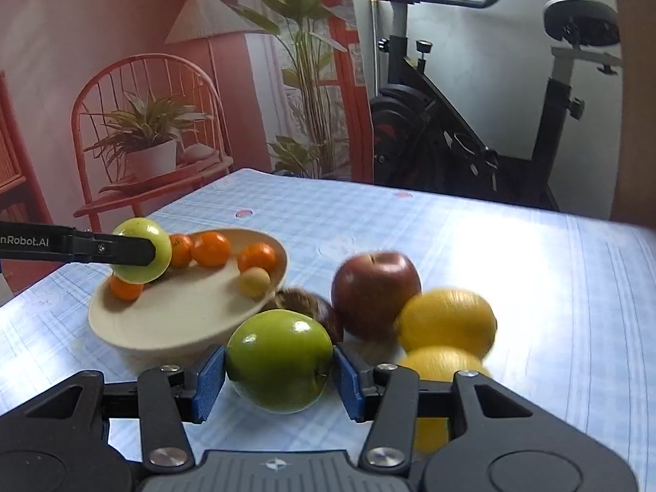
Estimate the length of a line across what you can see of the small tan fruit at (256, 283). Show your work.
Real span ≈ 2.9 cm
Opposite edges: (239, 291), (270, 278)
Span in the image = sqrt((270 - 239)^2 + (291 - 278)^2) = 34 px
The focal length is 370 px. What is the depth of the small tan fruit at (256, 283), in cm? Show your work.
Distance from the camera = focal length * real span / span in the image = 370 * 2.9 / 34 = 31.6 cm
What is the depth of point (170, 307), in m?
0.331
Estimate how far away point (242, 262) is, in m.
0.338
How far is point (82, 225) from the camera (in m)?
0.883
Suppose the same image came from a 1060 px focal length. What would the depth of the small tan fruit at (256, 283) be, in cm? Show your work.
Distance from the camera = focal length * real span / span in the image = 1060 * 2.9 / 34 = 90.4 cm
